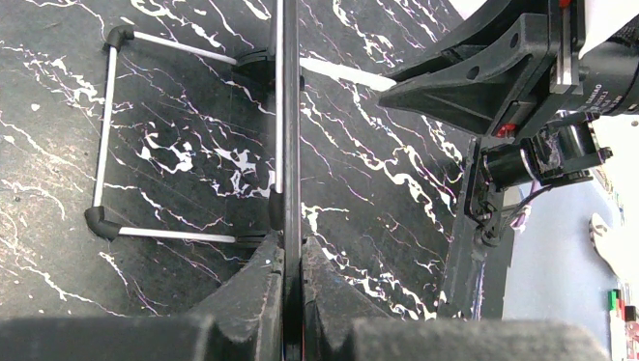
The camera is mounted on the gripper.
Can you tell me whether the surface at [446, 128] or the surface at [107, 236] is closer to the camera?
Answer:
surface at [107, 236]
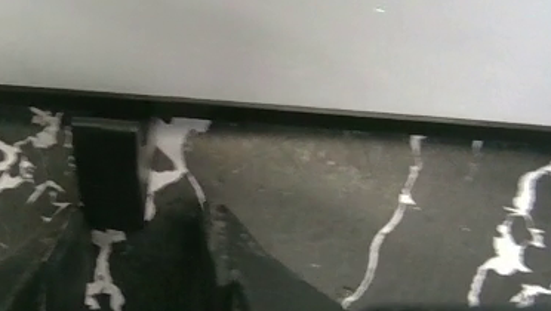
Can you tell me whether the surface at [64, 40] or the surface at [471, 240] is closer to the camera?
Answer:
surface at [64, 40]
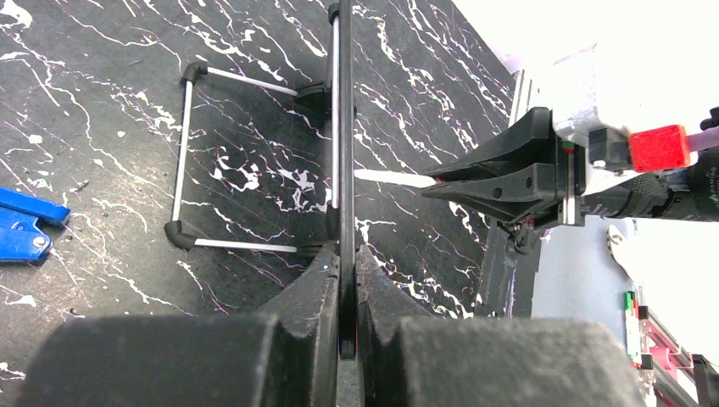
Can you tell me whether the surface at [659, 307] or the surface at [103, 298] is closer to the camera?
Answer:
surface at [103, 298]
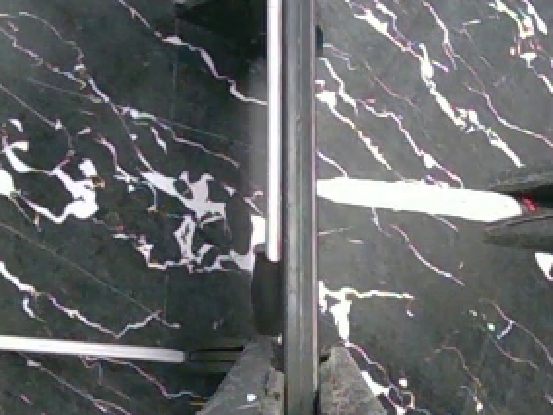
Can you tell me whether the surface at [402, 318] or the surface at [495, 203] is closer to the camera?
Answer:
surface at [495, 203]
